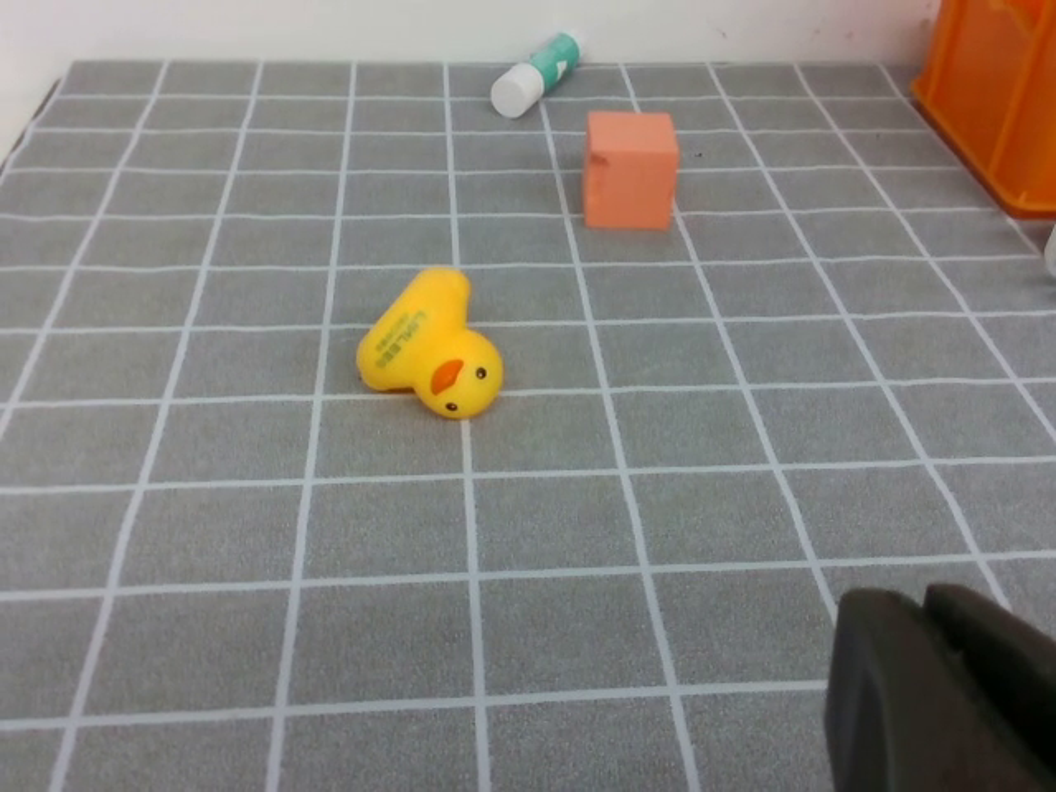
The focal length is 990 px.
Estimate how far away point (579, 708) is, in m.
0.253
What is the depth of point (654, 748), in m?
0.245
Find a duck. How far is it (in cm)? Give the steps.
Pixel: (423, 347)
Endpoints: (390, 307), (494, 398)
Size in pixels = √((494 − 390)² + (398 − 307)²) = 138 px
Physical size ≈ 4.5 cm
Depth = focal length × physical size / size in pixels = 990 × 4.5 / 138 = 32.3 cm
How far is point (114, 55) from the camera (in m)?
0.553
